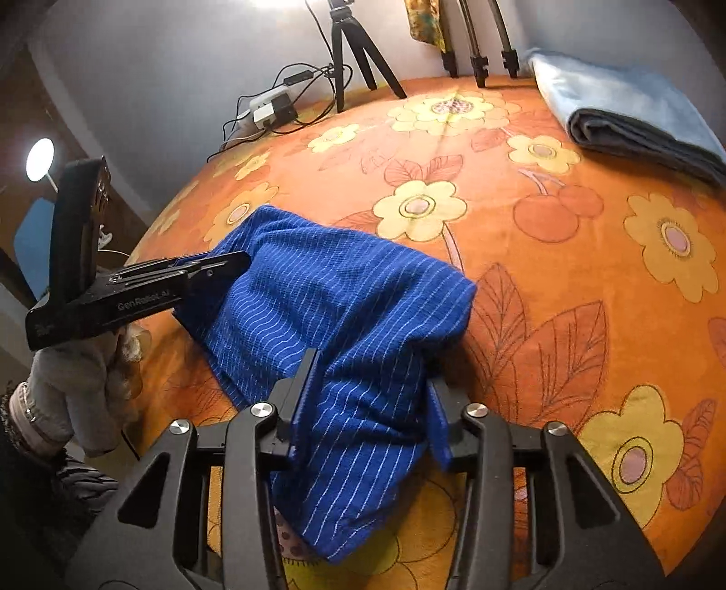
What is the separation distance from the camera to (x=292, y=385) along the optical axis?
90mm

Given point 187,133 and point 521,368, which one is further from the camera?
point 187,133

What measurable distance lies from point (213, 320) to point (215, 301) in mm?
15

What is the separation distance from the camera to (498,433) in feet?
0.21

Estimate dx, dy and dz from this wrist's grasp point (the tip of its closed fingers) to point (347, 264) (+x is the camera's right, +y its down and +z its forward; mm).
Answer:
(-9, -48, 12)

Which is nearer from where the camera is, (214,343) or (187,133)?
(214,343)

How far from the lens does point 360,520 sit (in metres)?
0.08

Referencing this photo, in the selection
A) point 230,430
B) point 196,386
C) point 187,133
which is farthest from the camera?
point 187,133

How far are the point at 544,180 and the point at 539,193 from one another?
18 mm

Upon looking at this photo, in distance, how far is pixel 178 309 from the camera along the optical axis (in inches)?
7.04

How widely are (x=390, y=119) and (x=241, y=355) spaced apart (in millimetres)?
312

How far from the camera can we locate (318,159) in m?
0.29

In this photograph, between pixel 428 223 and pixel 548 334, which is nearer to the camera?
pixel 548 334

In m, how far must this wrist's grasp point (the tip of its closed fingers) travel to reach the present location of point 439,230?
0.10

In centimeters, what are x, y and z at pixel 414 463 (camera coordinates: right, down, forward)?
(2.0, 6.9, 9.2)

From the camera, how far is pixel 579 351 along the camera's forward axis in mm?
100

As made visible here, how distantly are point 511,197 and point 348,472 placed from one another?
187 millimetres

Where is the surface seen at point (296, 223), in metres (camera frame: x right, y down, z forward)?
(-0.047, -0.043, 0.186)

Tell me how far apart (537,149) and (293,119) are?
0.45 meters

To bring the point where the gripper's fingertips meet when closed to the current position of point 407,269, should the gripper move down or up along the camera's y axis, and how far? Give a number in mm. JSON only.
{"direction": "up", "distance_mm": 44}

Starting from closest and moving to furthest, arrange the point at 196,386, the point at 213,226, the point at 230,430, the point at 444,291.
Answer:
the point at 230,430 < the point at 444,291 < the point at 196,386 < the point at 213,226

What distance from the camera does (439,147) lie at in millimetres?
231

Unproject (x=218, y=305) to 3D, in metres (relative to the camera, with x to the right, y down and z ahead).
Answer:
(-0.103, 0.013, 0.179)

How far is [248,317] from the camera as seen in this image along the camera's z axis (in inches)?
6.04

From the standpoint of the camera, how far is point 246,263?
192mm

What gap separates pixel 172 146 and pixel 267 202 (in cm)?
94.7

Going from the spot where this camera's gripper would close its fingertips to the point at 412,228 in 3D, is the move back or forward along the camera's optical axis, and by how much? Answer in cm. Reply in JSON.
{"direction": "forward", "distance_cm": 5.1}
